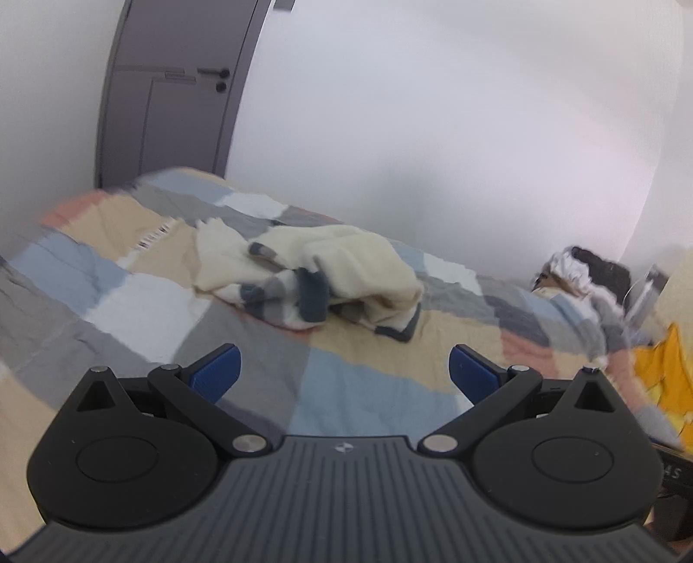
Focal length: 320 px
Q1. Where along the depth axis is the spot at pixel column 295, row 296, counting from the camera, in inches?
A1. 21.5 inches

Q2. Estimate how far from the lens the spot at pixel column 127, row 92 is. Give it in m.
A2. 1.274 metres

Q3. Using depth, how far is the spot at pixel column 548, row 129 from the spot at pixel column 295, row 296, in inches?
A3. 51.1 inches

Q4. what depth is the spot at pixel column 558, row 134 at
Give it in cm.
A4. 114.1 centimetres

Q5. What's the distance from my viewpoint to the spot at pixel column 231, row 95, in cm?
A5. 126.5 centimetres

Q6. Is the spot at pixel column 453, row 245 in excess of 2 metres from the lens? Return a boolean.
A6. False

